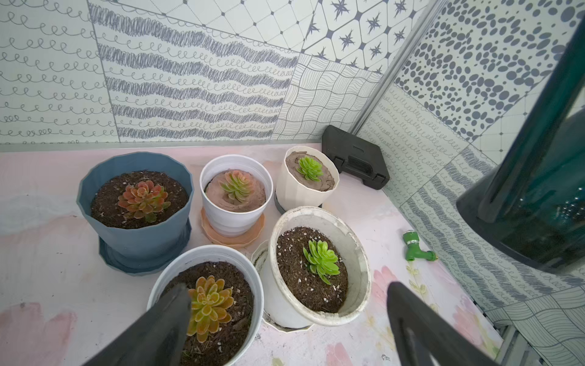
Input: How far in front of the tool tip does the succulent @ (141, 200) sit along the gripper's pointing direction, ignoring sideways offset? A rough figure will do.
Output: 7 inches
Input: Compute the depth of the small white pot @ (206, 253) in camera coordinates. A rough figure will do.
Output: 11 inches
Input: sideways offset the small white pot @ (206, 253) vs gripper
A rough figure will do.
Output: left: 5 inches
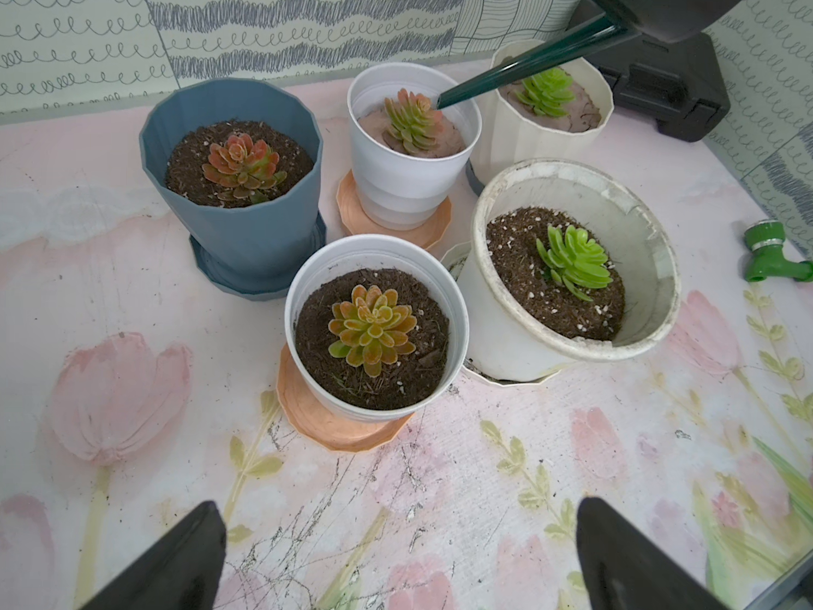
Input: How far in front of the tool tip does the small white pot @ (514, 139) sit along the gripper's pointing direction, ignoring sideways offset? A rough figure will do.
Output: 14 inches
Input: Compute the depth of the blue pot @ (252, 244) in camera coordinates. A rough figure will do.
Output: 12 inches
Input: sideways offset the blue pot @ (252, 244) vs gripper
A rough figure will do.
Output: left: 5 inches
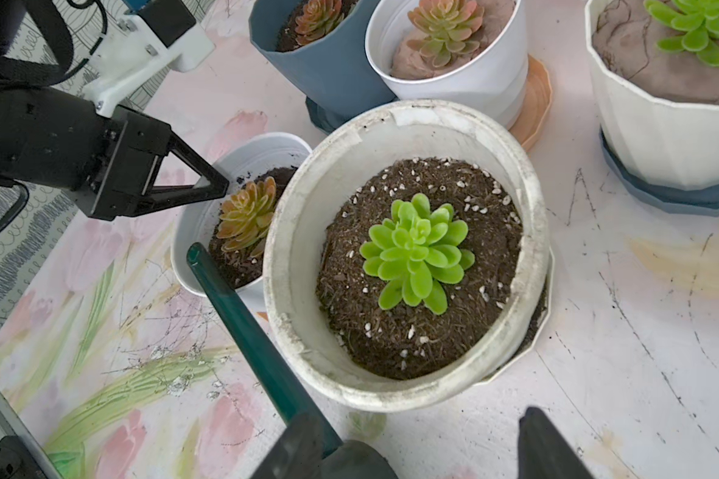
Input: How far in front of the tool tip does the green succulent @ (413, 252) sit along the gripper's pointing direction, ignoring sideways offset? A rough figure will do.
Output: 5 inches
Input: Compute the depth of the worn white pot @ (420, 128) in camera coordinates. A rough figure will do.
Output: 10 inches
